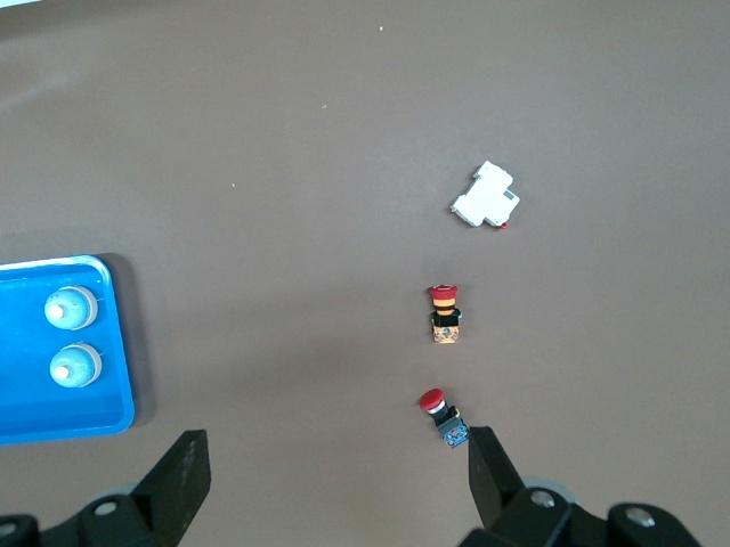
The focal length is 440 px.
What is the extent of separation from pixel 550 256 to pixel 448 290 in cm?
15.2

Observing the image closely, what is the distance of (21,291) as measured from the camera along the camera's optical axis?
65.2 centimetres

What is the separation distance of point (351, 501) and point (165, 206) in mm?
516

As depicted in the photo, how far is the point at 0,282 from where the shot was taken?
25.64 inches

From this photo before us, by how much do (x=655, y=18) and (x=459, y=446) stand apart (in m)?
0.639

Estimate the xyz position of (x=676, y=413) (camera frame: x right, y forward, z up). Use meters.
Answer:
(0.444, 0.627, -0.198)

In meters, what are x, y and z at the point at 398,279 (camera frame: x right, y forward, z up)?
(0.044, 0.625, -0.006)

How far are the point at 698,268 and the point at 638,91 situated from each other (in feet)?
0.838

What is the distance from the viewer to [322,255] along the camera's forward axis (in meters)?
0.626

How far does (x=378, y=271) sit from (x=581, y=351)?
0.310 metres

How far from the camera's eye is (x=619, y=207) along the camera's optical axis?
23.63 inches

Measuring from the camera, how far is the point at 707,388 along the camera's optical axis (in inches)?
24.45

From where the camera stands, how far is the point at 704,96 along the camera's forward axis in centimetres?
57.9

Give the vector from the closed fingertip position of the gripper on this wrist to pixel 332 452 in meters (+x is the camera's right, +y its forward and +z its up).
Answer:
(-0.042, 0.493, -0.206)

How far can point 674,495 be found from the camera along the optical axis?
2.100 ft

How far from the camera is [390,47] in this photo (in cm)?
59.1

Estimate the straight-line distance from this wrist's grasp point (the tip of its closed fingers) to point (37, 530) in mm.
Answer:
91

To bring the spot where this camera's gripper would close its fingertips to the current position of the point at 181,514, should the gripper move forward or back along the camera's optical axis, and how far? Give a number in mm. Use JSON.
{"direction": "back", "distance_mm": 37}

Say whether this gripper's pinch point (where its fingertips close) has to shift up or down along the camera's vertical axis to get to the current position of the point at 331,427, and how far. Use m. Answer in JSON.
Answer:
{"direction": "down", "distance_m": 0.167}

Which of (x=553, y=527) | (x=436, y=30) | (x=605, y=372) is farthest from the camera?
(x=605, y=372)

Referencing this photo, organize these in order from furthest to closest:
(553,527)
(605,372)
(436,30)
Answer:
(605,372)
(436,30)
(553,527)

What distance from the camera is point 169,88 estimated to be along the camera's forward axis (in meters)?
0.610

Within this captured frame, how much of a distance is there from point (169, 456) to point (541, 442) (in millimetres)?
630

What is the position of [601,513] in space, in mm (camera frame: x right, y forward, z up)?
(347, 648, -354)

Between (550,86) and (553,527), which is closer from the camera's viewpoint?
(553,527)

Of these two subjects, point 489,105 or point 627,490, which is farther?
point 627,490
